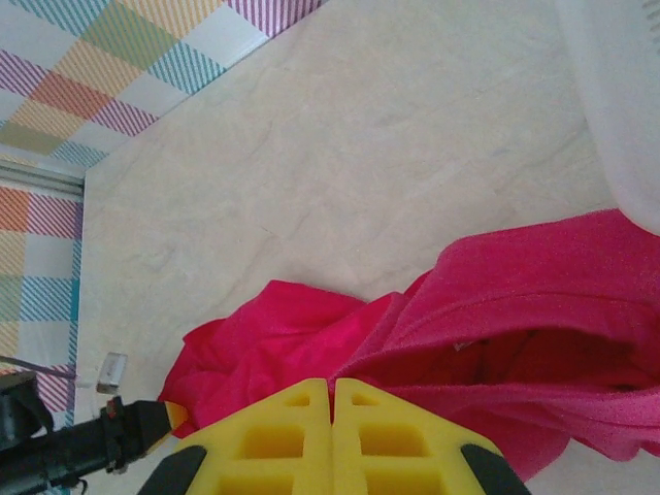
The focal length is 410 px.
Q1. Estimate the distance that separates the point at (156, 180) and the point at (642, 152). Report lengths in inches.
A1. Approx. 25.2 in.

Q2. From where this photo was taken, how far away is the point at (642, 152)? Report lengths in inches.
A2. Approx. 7.8 in.

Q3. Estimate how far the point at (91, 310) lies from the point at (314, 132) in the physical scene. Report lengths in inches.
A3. Approx. 22.1 in.

